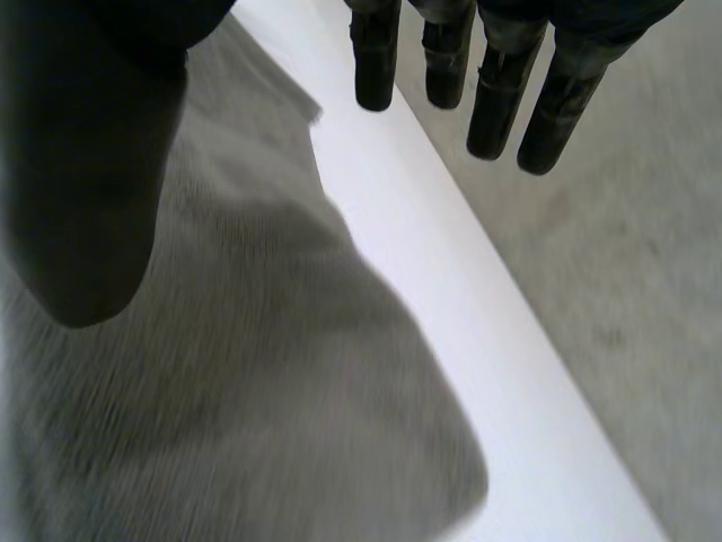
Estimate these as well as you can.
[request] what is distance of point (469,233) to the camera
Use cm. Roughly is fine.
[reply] 62 cm
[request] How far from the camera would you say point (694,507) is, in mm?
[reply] 513 mm
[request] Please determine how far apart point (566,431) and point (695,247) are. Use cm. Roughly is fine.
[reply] 26 cm
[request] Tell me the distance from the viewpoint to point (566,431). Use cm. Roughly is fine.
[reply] 49 cm
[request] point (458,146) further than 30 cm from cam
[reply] yes
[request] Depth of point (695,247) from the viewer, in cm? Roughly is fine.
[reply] 52 cm
